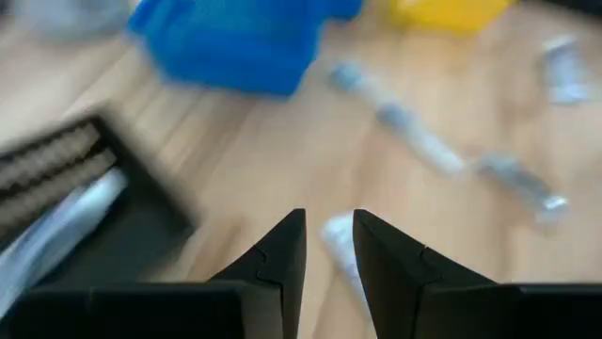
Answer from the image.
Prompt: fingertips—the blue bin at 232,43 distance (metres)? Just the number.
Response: 0.194

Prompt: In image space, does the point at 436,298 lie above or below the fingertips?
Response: below

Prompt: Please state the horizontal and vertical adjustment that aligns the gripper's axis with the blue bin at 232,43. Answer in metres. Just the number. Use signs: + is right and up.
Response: (-0.068, 0.069)

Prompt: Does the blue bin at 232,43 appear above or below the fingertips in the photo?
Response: above

